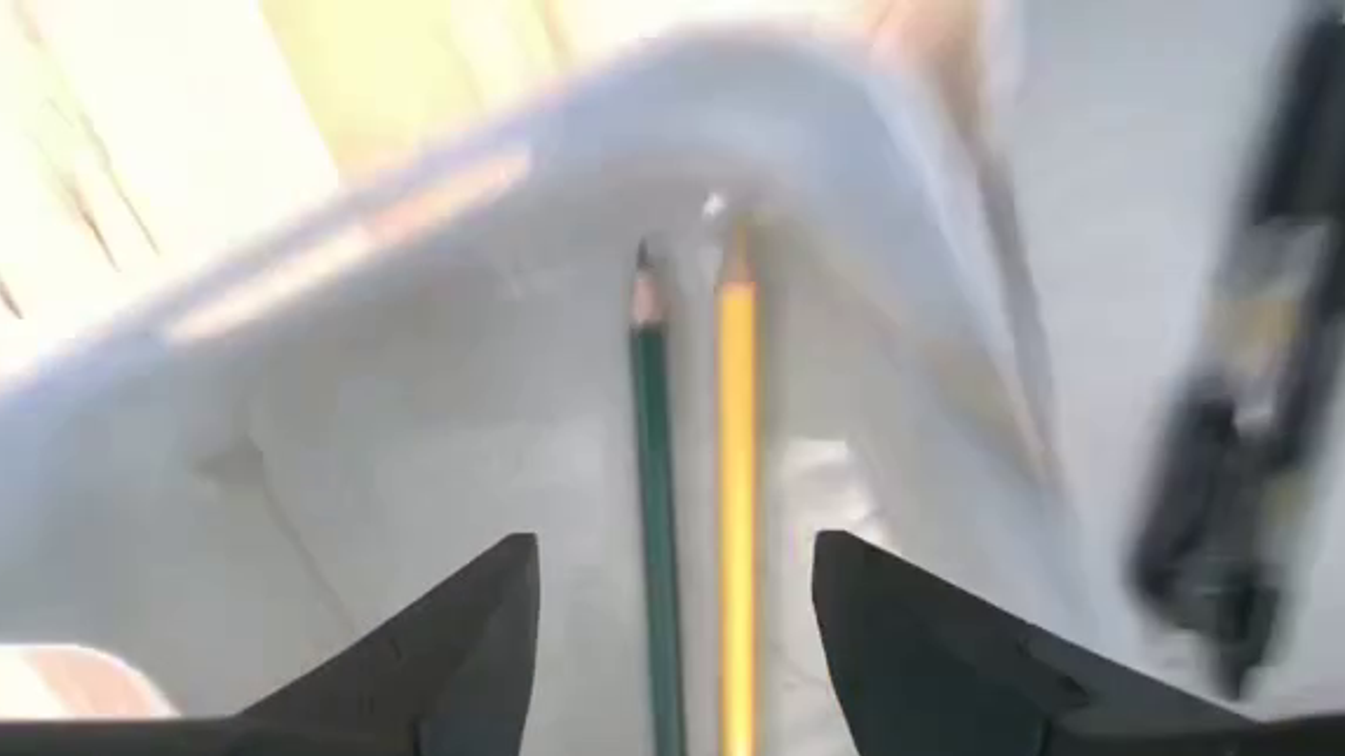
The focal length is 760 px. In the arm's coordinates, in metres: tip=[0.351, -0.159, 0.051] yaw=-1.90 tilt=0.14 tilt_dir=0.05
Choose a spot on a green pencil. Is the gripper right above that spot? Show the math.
Green pencil: pixel (656, 585)
Spot straight below the gripper: (666, 448)
Offset right in the picture ≈ -0.002 m
Offset up in the picture ≈ -0.032 m
Picture right, in the arm's axes = (cos(yaw), sin(yaw)) = (cos(-1.90), sin(-1.90)) = (-0.323, -0.946)
Picture up, in the arm's axes = (-sin(yaw), cos(yaw)) = (0.946, -0.323)
Move = offset right × picture right + offset up × picture up = -0.002 × (-0.323, -0.946) + (-0.032) × (0.946, -0.323) = (-0.030, 0.012) m
New position = tip + move = (0.351, -0.159) + (-0.030, 0.012) = (0.321, -0.147) m
Distance to move = √((-0.030)² + 0.012²) = 0.032 m
Lined up (within 0.02 m)? 0.032 ≥ 0.02, so no
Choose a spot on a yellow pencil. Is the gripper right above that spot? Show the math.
Yellow pencil: pixel (738, 541)
Spot straight below the gripper: (666, 448)
Offset right in the picture ≈ 0.017 m
Offset up in the picture ≈ -0.021 m
Picture right, in the arm's axes = (cos(yaw), sin(yaw)) = (cos(-1.90), sin(-1.90)) = (-0.323, -0.946)
Picture up, in the arm's axes = (-sin(yaw), cos(yaw)) = (0.946, -0.323)
Move = offset right × picture right + offset up × picture up = 0.017 × (-0.323, -0.946) + (-0.021) × (0.946, -0.323) = (-0.025, -0.009) m
New position = tip + move = (0.351, -0.159) + (-0.025, -0.009) = (0.326, -0.168) m
Distance to move = √((-0.025)² + (-0.009)²) = 0.027 m
Lined up (within 0.02 m)? 0.027 ≥ 0.02, so no
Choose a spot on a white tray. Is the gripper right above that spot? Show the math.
White tray: pixel (320, 306)
Spot straight below the gripper: (666, 448)
Offset right in the picture ≈ -0.074 m
Offset up in the picture ≈ 0.032 m
Picture right, in the arm's axes = (cos(yaw), sin(yaw)) = (cos(-1.90), sin(-1.90)) = (-0.323, -0.946)
Picture up, in the arm's axes = (-sin(yaw), cos(yaw)) = (0.946, -0.323)
Move = offset right × picture right + offset up × picture up = -0.074 × (-0.323, -0.946) + 0.032 × (0.946, -0.323) = (0.054, 0.060) m
New position = tip + move = (0.351, -0.159) + (0.054, 0.060) = (0.405, -0.099) m
Distance to move = √(0.054² + 0.060²) = 0.081 m
Lined up (within 0.02 m)? 0.081 ≥ 0.02, so no
